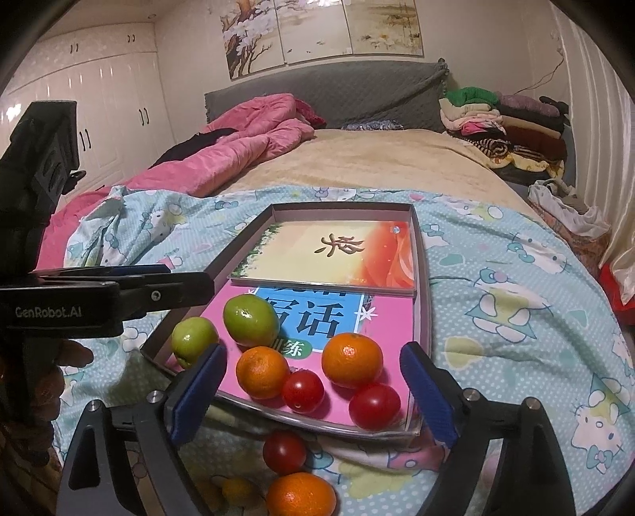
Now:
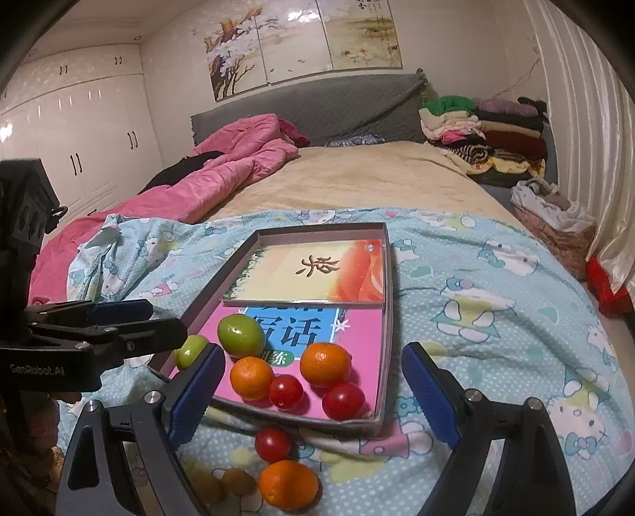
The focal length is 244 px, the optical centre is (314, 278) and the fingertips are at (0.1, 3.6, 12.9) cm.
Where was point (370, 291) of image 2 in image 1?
[400, 277]
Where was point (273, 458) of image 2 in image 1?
[284, 470]
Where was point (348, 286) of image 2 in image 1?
[374, 269]
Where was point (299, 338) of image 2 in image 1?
[318, 326]
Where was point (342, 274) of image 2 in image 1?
[367, 256]
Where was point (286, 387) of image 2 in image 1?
[305, 386]
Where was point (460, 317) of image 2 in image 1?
[496, 313]
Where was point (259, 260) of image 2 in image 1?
[273, 236]
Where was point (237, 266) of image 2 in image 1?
[248, 242]
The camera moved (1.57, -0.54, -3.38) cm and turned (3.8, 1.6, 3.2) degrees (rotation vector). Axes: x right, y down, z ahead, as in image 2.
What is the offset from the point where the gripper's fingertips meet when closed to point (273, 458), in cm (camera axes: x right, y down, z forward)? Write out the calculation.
Match in image 1: (284, 470)
Lens distortion: large, but it has little effect on this depth
Corrected for the turn = (284, 470) rotated by (-3.8, -1.6, -3.2) degrees = (287, 500)
Disparity in y = 500 - 458 = 42 px
Pixels from centre = 500 - 278 = 222 px
Depth = (focal length * move down - pixels from centre * move ahead) / disparity = (244 * (-0.54) - 222 * (-3.38)) / 42 = (-131.76 - (-750.36)) / 42 = 618.6 / 42 = 14.7 cm
Right of the camera ~ -3.2 cm
Down from the camera ~ 13.8 cm
Offset = (right, down, depth) - fingertips = (-3.2, 13.8, 14.7) - (0.1, 3.6, 12.9) = (-3.3, 10.2, 1.8) cm
Between the fingers? no
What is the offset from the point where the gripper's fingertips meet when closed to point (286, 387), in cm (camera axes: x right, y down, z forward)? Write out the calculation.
Match in image 1: (305, 386)
Lens distortion: too large to triangulate
Estimated depth ~ 17.0 cm
Right of the camera ~ -2.1 cm
Down from the camera ~ 8.2 cm
Offset = (right, down, depth) - fingertips = (-2.1, 8.2, 17.0) - (0.1, 3.6, 12.9) = (-2.2, 4.6, 4.1) cm
Between the fingers? no
